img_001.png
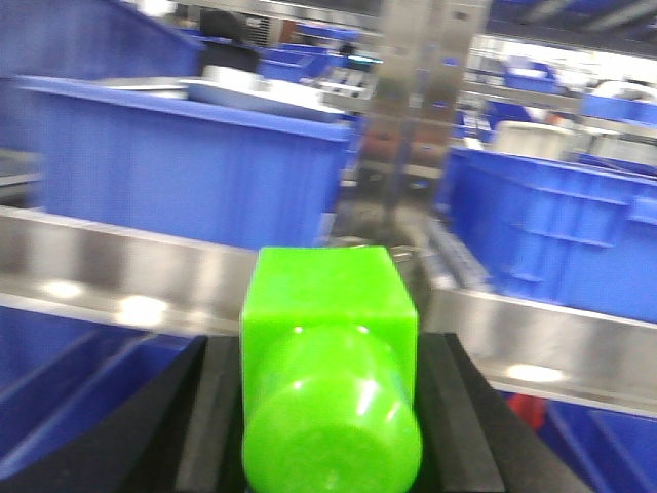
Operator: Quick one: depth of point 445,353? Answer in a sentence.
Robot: Point 445,353 sits 10.4 cm from the camera.
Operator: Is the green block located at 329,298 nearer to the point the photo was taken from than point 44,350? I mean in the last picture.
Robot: Yes
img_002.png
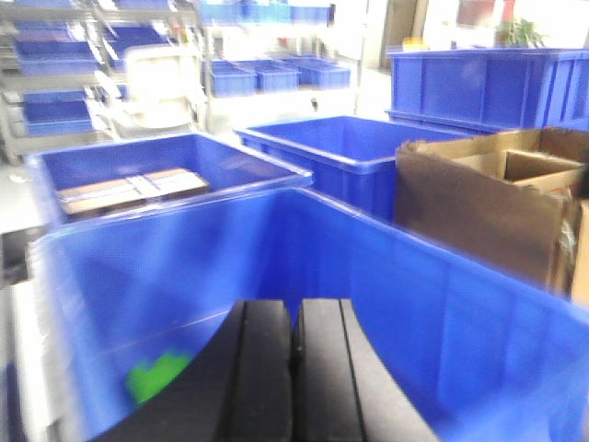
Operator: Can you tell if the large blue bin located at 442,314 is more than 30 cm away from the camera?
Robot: Yes
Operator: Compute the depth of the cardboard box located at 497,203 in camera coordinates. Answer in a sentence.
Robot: The range from the camera to the cardboard box located at 497,203 is 56.2 cm.
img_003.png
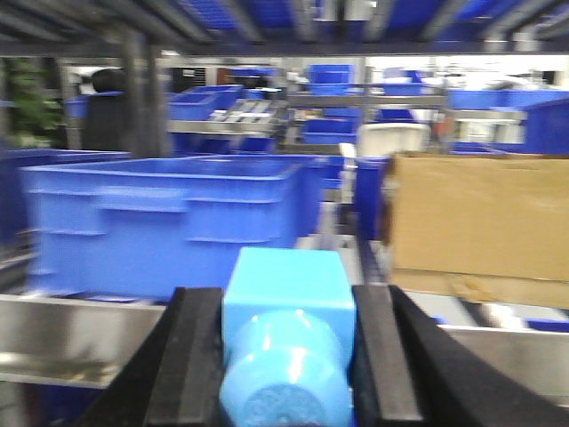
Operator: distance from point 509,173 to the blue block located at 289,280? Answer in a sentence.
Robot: The actual distance between point 509,173 and the blue block located at 289,280 is close to 50.2 cm.
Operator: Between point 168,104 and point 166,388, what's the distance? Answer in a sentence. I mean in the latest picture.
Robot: In the real scene, point 168,104 and point 166,388 are separated by 102.0 cm, point to point.
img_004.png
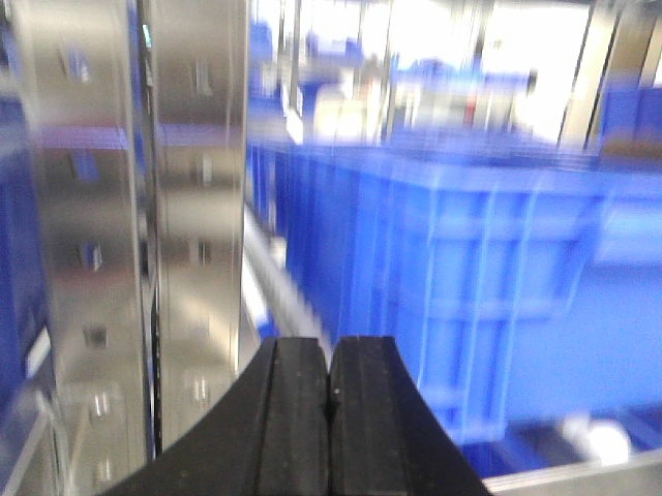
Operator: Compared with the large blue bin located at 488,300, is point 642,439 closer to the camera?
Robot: No
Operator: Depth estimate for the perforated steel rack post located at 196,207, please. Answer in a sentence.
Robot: The distance between the lens and the perforated steel rack post located at 196,207 is 28.4 cm.
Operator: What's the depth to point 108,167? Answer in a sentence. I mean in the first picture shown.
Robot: The distance between the lens and point 108,167 is 55.3 cm.
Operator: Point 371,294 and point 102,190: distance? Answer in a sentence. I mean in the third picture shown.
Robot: The straight-line distance between point 371,294 and point 102,190 is 49.3 cm.
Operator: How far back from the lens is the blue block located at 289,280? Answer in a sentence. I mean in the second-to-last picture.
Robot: The distance between the lens and the blue block located at 289,280 is 10.8 cm.
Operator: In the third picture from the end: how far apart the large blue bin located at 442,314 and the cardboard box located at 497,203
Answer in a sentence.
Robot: The distance of the large blue bin located at 442,314 from the cardboard box located at 497,203 is about 20.6 cm.
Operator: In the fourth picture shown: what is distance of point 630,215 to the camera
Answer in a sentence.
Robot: Measured from the camera, point 630,215 is 31.0 cm away.
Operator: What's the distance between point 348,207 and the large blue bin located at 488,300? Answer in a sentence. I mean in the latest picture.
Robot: A string stretched from point 348,207 to the large blue bin located at 488,300 would measure 15.4 cm.
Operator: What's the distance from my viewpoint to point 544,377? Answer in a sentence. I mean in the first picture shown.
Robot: Point 544,377 lies at roughly 54.2 cm from the camera.
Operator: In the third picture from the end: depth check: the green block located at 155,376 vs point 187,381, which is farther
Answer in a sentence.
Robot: Comparing the green block located at 155,376 with point 187,381, the object at greater depth is the green block located at 155,376.
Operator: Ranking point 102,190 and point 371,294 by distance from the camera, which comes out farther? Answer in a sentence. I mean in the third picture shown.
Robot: Checking point 102,190 against point 371,294, the farther from the camera turns out to be point 102,190.
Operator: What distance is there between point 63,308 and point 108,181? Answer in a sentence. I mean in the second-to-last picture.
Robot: A string stretched from point 63,308 to point 108,181 would measure 15.0 cm.
